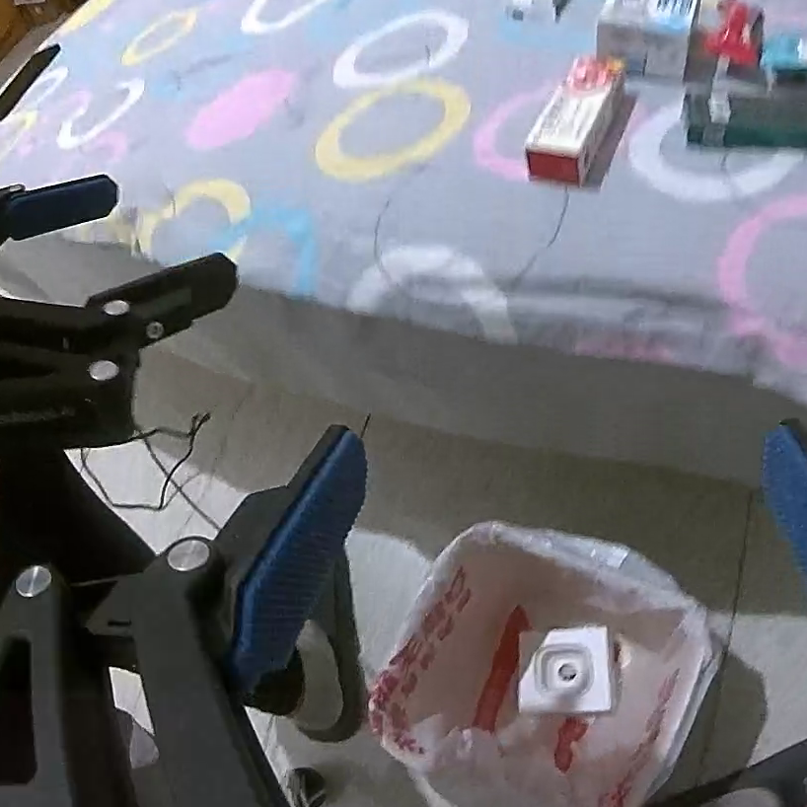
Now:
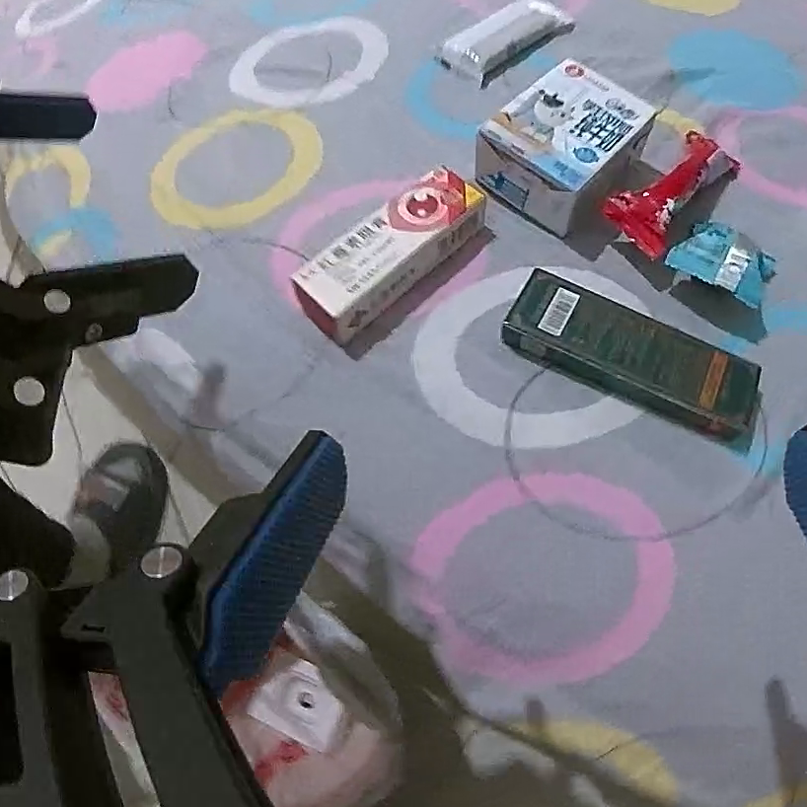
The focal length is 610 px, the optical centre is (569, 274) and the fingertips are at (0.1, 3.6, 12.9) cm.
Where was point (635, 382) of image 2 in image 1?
[793, 129]
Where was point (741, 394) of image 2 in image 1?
out of view
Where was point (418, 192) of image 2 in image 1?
[578, 73]
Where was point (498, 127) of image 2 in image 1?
[612, 17]
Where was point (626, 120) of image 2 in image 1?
out of view
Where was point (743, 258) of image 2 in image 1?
out of view
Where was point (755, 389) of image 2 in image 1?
out of view
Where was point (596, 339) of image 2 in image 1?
[752, 115]
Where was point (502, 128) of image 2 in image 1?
[615, 18]
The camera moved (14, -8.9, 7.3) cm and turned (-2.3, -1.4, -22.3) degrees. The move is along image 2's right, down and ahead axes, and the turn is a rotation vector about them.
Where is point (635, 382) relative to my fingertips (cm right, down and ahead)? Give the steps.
In image 1: (793, 129)
Lens distortion: too large to triangulate
Estimated depth ≈ 26.3 cm
Right of the camera = (x - centre x) * depth / focal length = (635 - 569) * 26.3 / 610 = 2.8 cm
Down from the camera = (y - centre y) * depth / focal length = (382 - 274) * 26.3 / 610 = 4.7 cm
Offset = (right, down, depth) - fingertips = (2.8, 4.7, 26.3) - (0.1, 3.6, 12.9) = (2.7, 1.1, 13.4) cm
Would closing now pinch that exact spot? no
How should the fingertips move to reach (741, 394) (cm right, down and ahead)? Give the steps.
In image 1: out of view, so can't triangulate
Estimated depth ≈ 26.5 cm
Right of the camera ≈ 7.8 cm
Down from the camera ≈ 5.4 cm
Offset = (right, down, depth) - fingertips = (7.8, 5.4, 26.5) - (0.1, 3.6, 12.9) = (7.7, 1.8, 13.6) cm
Would closing now pinch that exact spot? no
